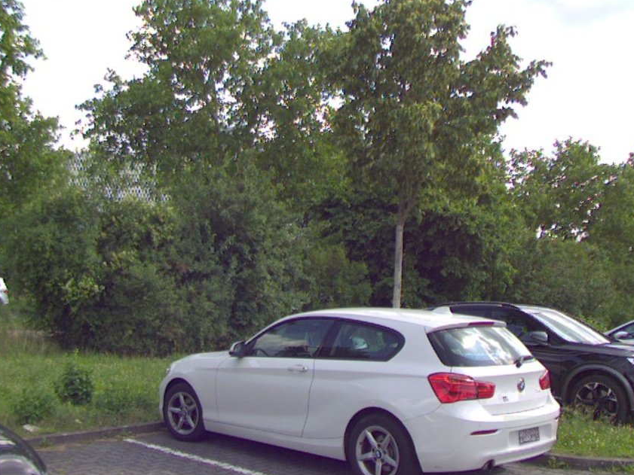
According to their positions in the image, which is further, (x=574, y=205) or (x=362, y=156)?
(x=574, y=205)

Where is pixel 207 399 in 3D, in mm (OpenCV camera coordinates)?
(-1124, 1597, 7495)

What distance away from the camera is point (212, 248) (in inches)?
615

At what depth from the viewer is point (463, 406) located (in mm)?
5628

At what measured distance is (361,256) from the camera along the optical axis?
22.9m

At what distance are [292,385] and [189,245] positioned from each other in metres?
9.24

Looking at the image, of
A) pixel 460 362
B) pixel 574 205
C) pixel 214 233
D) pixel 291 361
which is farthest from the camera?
pixel 574 205

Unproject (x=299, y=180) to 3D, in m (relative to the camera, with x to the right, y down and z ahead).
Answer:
(-0.64, -1.89, 26.23)

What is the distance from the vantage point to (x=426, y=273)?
877 inches

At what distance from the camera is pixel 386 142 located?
946 centimetres

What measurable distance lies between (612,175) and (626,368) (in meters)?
41.8

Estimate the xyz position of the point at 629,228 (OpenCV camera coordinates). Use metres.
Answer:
(19.60, -0.44, 49.71)

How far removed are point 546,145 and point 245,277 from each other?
3958 centimetres

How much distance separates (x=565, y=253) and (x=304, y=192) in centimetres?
973

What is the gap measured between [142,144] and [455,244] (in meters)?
14.4

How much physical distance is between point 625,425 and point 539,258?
1833 centimetres

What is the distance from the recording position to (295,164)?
26265 millimetres

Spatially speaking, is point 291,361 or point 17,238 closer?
point 291,361

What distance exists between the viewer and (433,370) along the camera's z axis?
5821 millimetres

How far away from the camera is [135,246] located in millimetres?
15276

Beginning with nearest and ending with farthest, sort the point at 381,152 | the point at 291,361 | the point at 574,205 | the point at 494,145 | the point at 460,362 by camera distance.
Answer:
the point at 460,362
the point at 291,361
the point at 381,152
the point at 494,145
the point at 574,205

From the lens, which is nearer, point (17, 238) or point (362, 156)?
point (362, 156)

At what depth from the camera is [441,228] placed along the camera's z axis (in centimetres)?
2157
